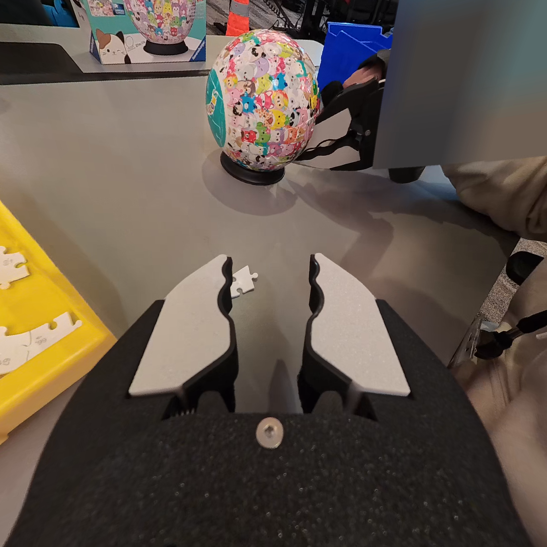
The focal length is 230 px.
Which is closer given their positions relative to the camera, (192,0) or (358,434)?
(358,434)

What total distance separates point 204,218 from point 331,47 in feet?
1.50

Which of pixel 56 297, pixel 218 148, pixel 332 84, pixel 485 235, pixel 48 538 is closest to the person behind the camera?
pixel 48 538

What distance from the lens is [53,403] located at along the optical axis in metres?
0.15

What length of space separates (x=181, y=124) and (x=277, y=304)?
30.2cm

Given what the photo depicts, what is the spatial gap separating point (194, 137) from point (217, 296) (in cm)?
31.9

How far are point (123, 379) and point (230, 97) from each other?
0.25 meters

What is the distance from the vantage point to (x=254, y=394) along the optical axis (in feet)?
0.58

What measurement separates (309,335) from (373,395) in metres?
0.03

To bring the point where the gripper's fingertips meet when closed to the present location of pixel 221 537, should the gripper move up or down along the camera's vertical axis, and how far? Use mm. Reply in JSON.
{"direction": "down", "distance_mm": 52}

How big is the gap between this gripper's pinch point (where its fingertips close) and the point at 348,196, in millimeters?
248

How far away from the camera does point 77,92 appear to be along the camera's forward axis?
313mm

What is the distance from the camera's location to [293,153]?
260 mm

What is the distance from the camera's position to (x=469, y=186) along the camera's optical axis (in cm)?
36.2

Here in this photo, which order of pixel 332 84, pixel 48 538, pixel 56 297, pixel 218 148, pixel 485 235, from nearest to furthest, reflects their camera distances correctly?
1. pixel 48 538
2. pixel 56 297
3. pixel 332 84
4. pixel 218 148
5. pixel 485 235

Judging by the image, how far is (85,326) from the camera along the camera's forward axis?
130mm

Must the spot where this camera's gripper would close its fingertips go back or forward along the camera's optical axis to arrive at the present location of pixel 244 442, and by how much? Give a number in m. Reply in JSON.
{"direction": "back", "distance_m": 0.096}

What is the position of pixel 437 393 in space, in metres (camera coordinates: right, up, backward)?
(0.043, -0.031, -0.060)

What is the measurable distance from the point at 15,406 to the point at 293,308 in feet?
0.61

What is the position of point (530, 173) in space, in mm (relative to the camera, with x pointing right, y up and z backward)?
(351, 136, -314)

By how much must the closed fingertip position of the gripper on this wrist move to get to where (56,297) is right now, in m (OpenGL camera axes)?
(-0.165, -0.028, -0.033)

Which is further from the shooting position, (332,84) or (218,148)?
(218,148)

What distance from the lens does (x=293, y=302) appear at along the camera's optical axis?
227 mm

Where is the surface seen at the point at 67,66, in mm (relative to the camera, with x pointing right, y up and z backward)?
(-303, 306, -338)

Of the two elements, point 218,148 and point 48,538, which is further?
point 218,148

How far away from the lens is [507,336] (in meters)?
0.23

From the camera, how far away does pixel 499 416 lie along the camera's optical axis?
20.5cm
